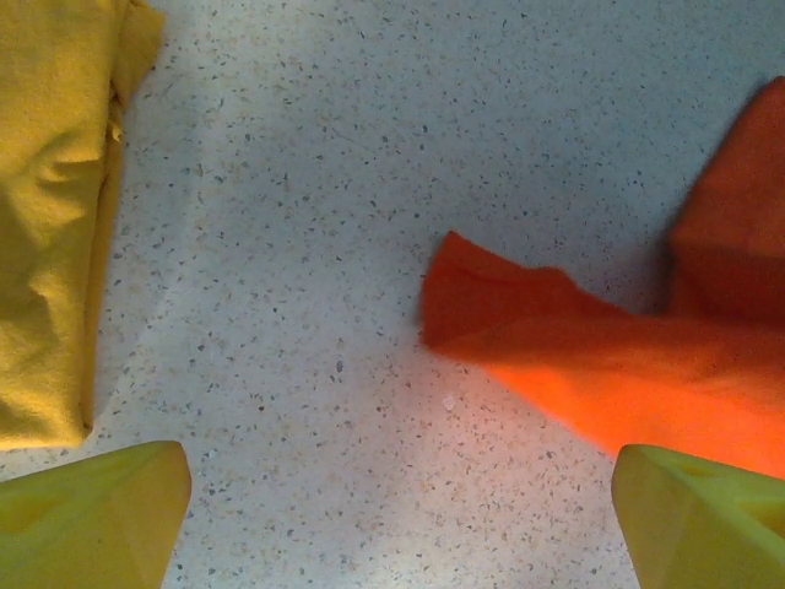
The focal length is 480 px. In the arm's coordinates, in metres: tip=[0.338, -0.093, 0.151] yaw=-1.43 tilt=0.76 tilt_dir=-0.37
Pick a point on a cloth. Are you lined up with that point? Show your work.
Cloth: at (77, 55)
Where the gripper would land if it went straight down: (272, 415)
Offset right in the image: about -0.086 m
Offset up in the image: about 0.136 m
Image right, in the arm's axes = (cos(yaw), sin(yaw)) = (cos(-1.43), sin(-1.43)) = (0.140, -0.990)
Image up, in the arm's axes = (-sin(yaw), cos(yaw)) = (0.990, 0.140)
Move = offset right * image right + offset up * image up = -0.086 * (0.140, -0.990) + 0.136 * (0.990, 0.140) = (0.123, 0.104) m
New position = tip + move = (0.338, -0.093) + (0.123, 0.104) = (0.461, 0.011) m
Length of the move = sqrt(0.123^2 + 0.104^2) = 0.161 m
Lined up (within 0.02 m)? 0.161 >= 0.02, so no
